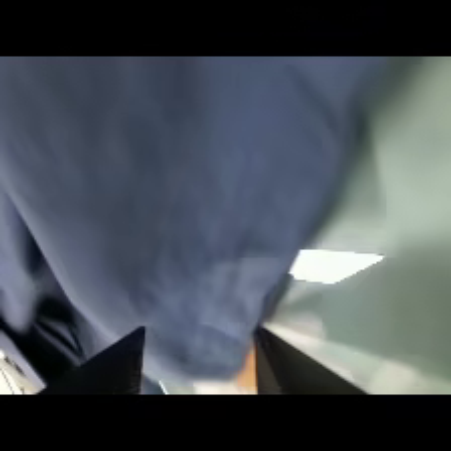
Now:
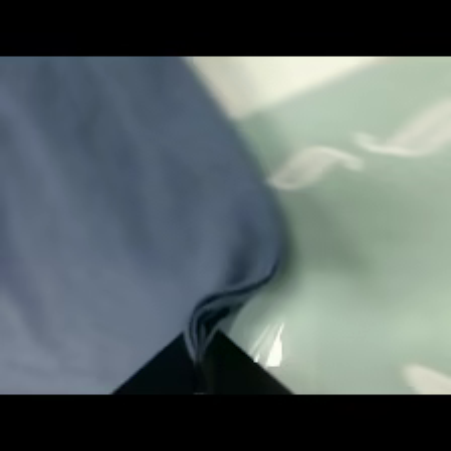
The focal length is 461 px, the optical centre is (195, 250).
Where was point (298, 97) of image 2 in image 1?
out of view
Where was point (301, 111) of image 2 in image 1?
out of view
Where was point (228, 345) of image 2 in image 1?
on the gripper
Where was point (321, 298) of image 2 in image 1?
out of view
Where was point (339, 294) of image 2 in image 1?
out of view
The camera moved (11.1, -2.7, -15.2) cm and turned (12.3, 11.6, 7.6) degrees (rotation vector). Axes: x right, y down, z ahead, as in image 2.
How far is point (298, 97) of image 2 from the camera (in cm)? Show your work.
Same point in image 1: out of view, so can't triangulate
Depth ≈ 13.9 cm
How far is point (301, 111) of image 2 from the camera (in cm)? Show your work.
Same point in image 1: out of view, so can't triangulate
Depth ≈ 14.1 cm
